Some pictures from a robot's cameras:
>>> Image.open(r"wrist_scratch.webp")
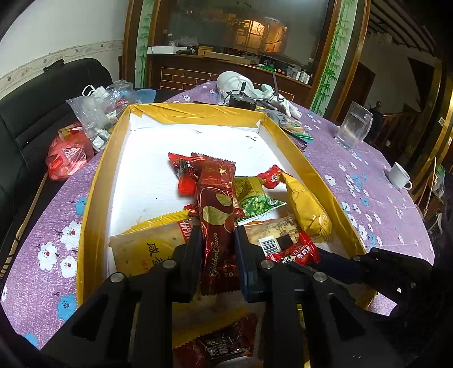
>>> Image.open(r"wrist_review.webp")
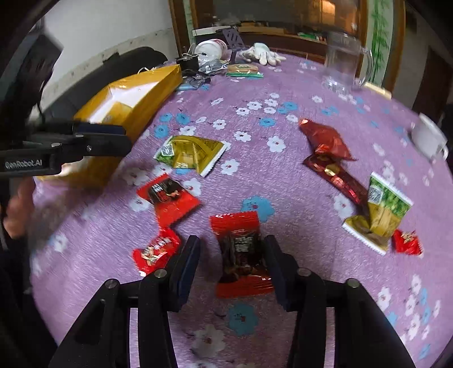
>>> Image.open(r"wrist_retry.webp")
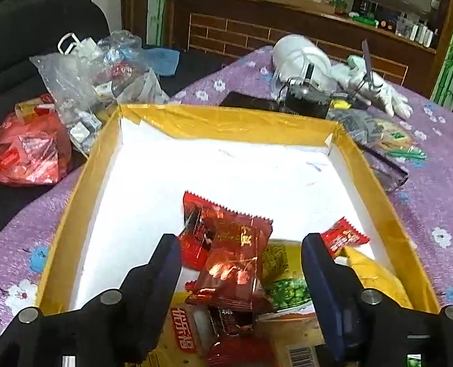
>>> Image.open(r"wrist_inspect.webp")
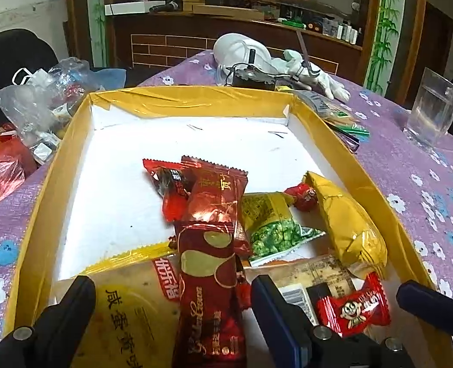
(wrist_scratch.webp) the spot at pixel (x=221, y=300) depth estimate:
10 centimeters
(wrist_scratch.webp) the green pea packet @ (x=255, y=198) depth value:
16 centimeters
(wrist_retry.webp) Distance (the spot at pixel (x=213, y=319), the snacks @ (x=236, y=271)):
3 centimeters
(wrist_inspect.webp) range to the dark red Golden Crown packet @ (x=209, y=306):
11 centimeters
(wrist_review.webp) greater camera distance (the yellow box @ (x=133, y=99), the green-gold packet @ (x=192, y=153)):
the yellow box
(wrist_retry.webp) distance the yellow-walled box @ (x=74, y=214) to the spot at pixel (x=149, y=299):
12 centimeters
